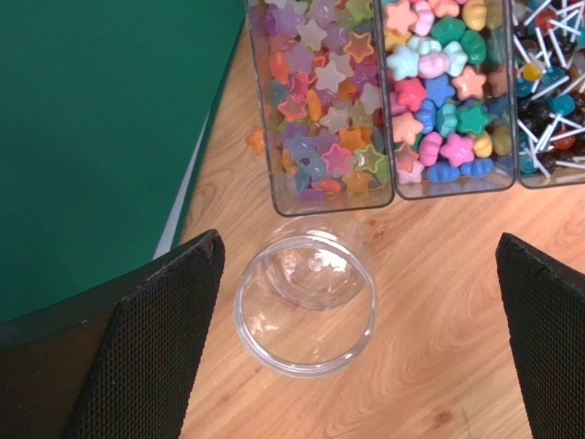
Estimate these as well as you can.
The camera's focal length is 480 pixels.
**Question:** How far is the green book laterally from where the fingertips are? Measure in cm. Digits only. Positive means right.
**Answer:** -20.2

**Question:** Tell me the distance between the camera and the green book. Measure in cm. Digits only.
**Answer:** 31.8

